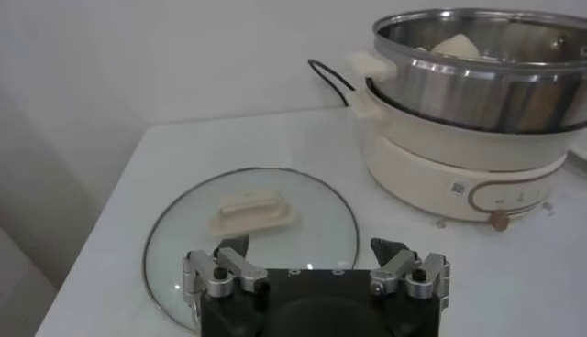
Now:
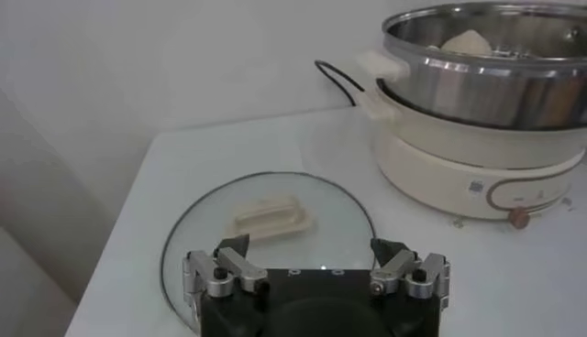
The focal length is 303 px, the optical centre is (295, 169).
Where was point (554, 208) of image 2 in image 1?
[534, 212]
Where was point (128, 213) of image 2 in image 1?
[113, 204]
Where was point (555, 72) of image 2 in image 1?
[537, 77]
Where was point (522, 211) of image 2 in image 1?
[502, 213]
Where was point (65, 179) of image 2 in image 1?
[51, 169]
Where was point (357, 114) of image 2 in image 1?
[348, 113]
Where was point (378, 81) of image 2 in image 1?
[367, 80]
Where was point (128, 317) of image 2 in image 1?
[107, 307]
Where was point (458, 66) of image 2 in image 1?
[444, 68]
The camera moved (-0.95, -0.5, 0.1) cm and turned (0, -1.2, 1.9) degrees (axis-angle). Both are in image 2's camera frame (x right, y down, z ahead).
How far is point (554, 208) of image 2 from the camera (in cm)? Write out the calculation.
Match in image 1: (534, 212)
Lens distortion: small
Without the rotation = (534, 212) rotated by (0, 1.2, -1.9) degrees = (546, 205)
Disparity in x = 546 - 554 = -8 px, too small to triangulate
Estimated depth ≈ 41.8 cm
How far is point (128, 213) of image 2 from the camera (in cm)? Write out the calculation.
Match in image 1: (113, 204)
Lens distortion: small
Without the rotation = (113, 204) rotated by (0, 1.2, -1.9) degrees = (123, 209)
Disparity in x = 123 - 128 = -5 px, too small to triangulate
Estimated depth ≈ 47.6 cm
